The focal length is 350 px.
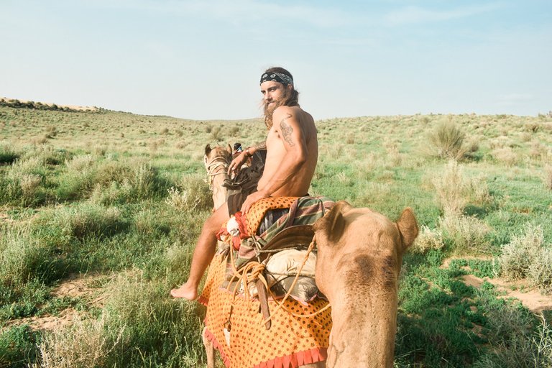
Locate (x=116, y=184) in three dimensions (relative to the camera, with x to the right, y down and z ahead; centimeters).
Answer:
(-421, 1, 920)

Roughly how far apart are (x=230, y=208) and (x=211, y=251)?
2.01 ft

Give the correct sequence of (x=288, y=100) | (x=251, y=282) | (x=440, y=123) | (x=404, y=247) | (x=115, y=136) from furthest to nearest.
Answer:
(x=115, y=136), (x=440, y=123), (x=288, y=100), (x=251, y=282), (x=404, y=247)

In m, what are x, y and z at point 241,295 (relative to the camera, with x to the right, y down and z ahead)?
(-0.21, 0.68, 2.13)

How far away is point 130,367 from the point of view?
3.27 meters

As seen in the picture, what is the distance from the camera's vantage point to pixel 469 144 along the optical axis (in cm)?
1853

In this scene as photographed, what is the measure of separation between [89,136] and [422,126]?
103ft

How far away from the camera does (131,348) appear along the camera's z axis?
338 centimetres

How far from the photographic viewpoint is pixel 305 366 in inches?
64.8

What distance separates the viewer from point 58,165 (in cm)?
1172

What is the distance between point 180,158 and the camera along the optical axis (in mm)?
15859

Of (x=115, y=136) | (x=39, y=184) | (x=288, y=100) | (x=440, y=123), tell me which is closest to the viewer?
(x=288, y=100)

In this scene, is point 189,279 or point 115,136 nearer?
point 189,279

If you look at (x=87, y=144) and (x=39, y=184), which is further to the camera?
(x=87, y=144)

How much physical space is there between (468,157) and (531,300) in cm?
1462

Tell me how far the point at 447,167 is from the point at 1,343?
41.4 feet

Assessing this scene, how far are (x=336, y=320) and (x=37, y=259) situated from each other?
5.06 m

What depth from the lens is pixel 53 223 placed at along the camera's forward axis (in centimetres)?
612

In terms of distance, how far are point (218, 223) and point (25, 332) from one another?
2.56 metres

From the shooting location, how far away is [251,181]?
3.52 m

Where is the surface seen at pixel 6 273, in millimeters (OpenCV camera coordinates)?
(-3477, 1156, 4496)

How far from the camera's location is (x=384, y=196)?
948 cm

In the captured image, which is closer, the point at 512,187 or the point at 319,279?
the point at 319,279
